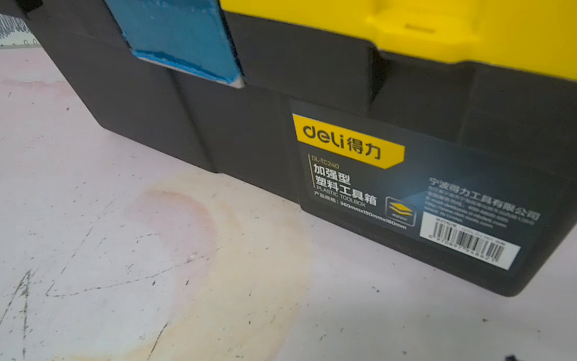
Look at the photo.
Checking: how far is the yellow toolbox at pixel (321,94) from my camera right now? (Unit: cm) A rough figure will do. 13 cm
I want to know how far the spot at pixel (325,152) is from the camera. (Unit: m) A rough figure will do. 0.17 m
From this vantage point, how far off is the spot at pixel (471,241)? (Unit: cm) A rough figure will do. 15 cm
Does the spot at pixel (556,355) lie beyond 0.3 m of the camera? No
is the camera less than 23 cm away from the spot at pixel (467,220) Yes
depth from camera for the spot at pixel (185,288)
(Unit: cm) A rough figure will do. 21 cm
